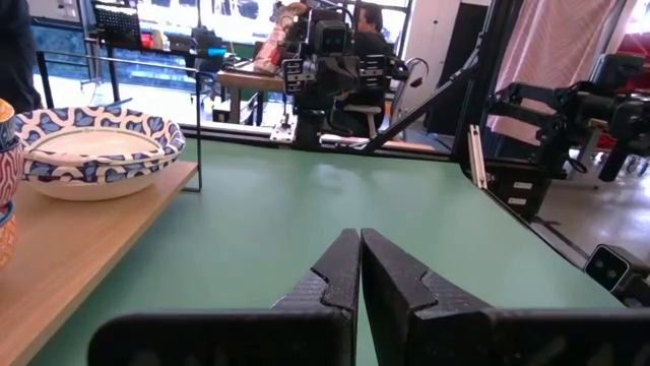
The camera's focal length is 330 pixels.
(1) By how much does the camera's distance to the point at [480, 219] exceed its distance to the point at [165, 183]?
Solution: 12.5 cm
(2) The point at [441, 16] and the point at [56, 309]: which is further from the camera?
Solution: the point at [441, 16]
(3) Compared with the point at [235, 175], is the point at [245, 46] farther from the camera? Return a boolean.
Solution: true
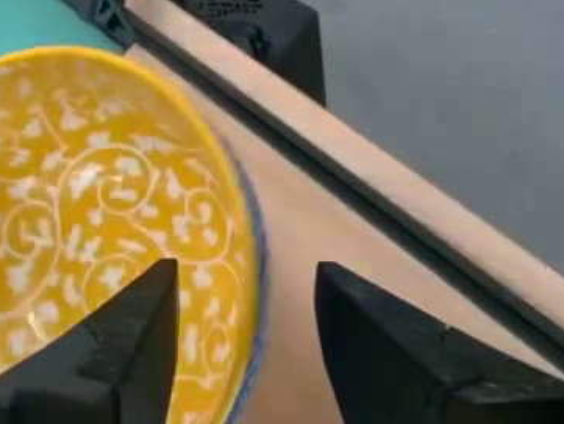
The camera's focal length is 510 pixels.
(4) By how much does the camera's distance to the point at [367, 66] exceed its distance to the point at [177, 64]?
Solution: 94.1 cm
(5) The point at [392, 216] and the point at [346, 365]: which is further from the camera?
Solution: the point at [392, 216]
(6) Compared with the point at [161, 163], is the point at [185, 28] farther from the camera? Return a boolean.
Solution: true
